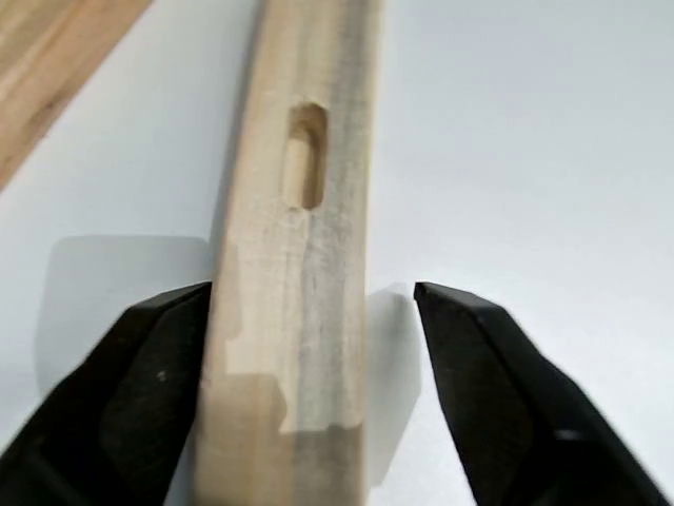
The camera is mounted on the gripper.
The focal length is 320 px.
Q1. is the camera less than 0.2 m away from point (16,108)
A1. Yes.

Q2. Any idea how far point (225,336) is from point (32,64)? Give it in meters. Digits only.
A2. 0.115

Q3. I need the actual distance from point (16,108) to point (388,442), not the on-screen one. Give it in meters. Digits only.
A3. 0.156

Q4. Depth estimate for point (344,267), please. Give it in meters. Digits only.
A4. 0.084

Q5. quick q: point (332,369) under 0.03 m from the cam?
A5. No.

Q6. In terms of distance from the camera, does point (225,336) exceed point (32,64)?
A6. No.

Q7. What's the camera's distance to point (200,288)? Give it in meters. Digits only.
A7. 0.085

